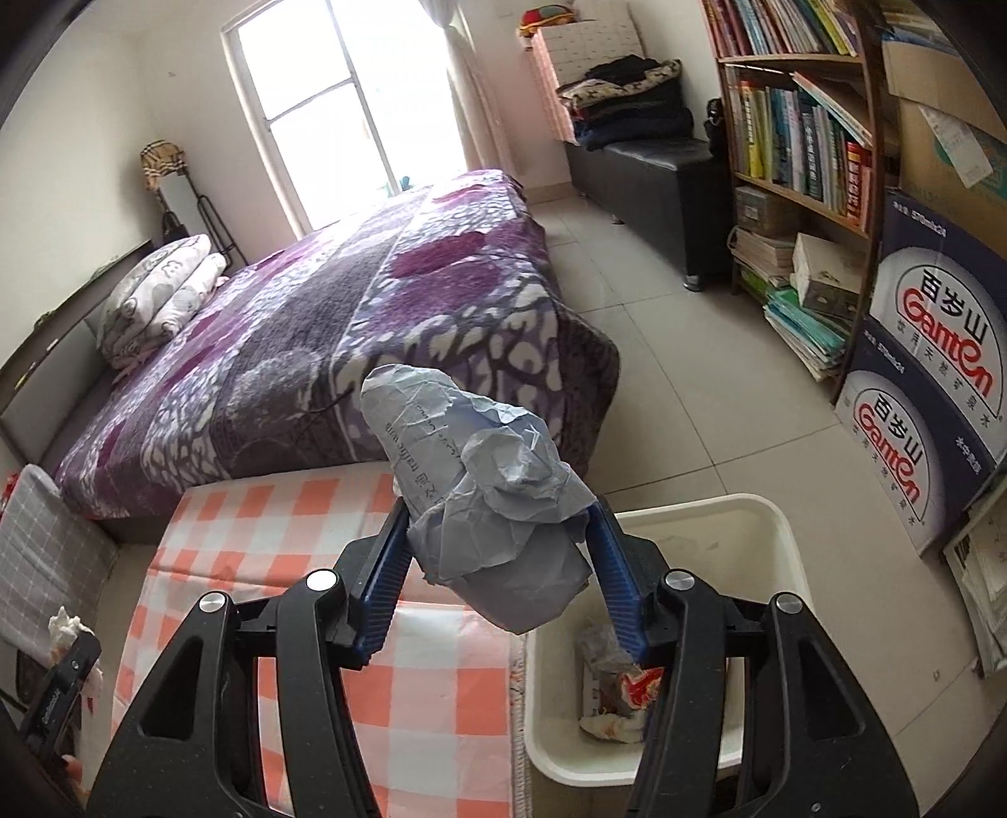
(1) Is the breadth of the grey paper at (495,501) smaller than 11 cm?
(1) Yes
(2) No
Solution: (1)
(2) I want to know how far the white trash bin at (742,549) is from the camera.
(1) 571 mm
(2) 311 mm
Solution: (2)
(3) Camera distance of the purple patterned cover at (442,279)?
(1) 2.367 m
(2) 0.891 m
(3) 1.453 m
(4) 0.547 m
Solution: (4)
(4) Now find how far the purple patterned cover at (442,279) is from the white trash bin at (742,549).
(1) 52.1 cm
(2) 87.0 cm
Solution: (1)
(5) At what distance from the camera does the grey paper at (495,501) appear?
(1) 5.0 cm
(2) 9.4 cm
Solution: (2)
